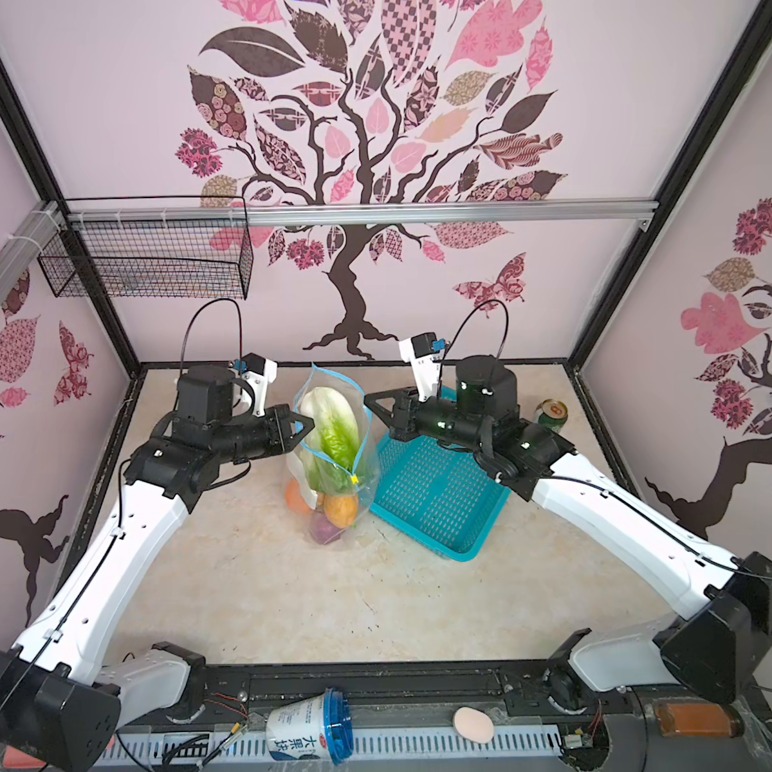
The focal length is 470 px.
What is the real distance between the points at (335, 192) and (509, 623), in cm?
87.8
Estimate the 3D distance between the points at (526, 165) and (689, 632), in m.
0.815
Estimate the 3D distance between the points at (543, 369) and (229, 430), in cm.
92.7
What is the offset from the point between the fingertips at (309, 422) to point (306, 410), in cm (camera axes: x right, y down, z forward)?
-0.8, -1.9, 4.2
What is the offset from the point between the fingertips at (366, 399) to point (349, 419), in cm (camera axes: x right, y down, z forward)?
-2.6, 3.3, 4.5
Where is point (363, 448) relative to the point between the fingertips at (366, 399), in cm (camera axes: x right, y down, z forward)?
-0.6, 7.3, -2.6
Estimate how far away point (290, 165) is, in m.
0.889
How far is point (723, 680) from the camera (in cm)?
42.0
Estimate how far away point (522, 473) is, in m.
0.537
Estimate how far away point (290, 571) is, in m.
0.894
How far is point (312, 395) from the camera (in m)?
0.779
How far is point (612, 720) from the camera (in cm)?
73.6
